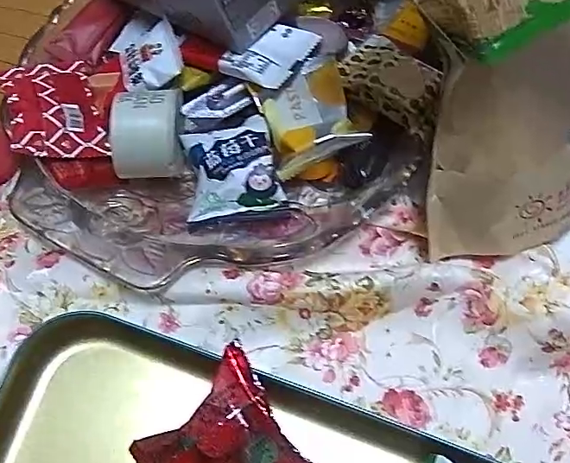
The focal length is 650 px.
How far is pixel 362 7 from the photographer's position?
407mm

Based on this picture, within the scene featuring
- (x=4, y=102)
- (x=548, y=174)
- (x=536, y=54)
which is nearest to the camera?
(x=536, y=54)

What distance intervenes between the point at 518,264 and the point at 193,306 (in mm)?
172

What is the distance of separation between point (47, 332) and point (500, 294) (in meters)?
0.221

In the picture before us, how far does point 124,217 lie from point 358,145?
127 millimetres

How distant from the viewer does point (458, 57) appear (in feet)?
0.860

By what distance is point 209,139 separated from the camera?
0.338 meters

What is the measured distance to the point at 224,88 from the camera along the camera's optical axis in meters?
0.353

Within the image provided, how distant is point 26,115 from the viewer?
32.5cm

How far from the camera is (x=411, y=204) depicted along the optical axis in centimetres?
33.6

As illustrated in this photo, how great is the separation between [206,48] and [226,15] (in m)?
0.038

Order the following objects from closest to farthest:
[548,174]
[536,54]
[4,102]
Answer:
[536,54]
[548,174]
[4,102]

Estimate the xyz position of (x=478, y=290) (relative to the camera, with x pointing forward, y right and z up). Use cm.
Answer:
(31.1, 9.7, -2.7)

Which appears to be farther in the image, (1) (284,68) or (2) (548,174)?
(1) (284,68)

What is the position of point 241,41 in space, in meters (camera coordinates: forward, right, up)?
(0.338, -0.023, 0.104)

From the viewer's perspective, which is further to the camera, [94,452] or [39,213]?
[39,213]

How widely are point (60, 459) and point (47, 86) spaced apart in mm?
207

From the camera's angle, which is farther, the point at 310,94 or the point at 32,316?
the point at 310,94

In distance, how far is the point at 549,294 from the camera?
318 millimetres

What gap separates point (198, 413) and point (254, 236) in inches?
3.75

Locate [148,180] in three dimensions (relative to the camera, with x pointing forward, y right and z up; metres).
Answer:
(0.344, -0.073, 0.029)

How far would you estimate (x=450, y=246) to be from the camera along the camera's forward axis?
322 mm

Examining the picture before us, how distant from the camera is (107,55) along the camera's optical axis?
1.278 feet
